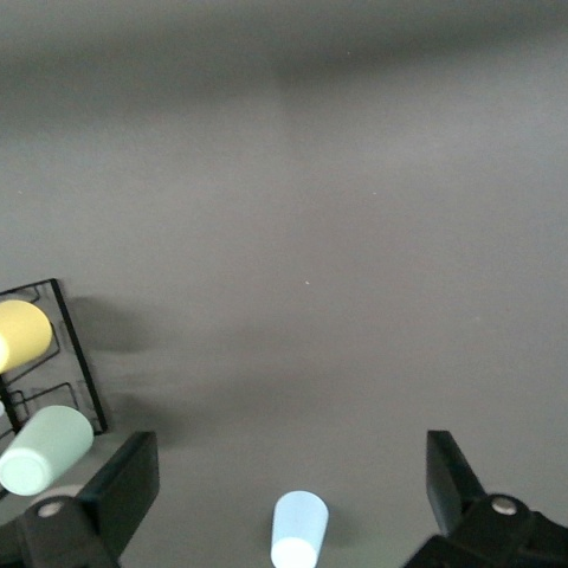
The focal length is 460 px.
Is the mint cup at pixel (53, 440)'s width under 30 mm? Write 1 for yes and 0 for no. -> 0
What is the Euclidean distance between the mint cup at pixel (53, 440) and the yellow cup at pixel (11, 334)? Answer in millimetres. Answer in a sentence. -> I'd say 132 mm.
Estimate how far from the lens the yellow cup at pixel (11, 334) is. Answer in millimetres. Tell me briefly. -> 488 mm from the camera.
